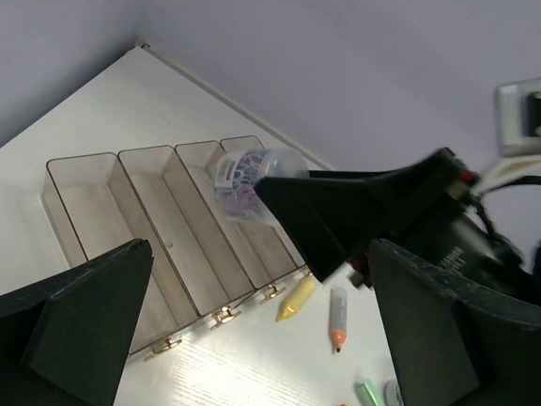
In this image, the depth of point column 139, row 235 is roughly 43.8 centimeters.
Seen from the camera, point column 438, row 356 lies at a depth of 8.9 centimeters.
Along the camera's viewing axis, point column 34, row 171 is 43.7 centimeters out.
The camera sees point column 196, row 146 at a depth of 52.5 centimeters.
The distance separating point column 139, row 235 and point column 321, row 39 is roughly 44.1 centimeters.
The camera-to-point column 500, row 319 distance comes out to 6.6 centimeters.
